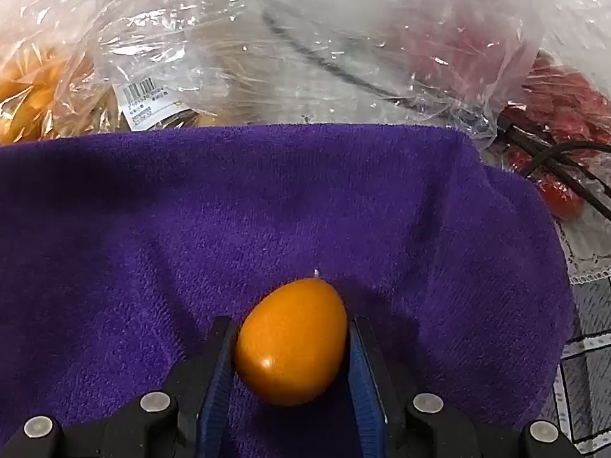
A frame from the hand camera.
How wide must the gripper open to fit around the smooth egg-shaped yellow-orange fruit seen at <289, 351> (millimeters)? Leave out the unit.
37

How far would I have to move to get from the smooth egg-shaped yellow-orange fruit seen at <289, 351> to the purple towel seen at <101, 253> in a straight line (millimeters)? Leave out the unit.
102

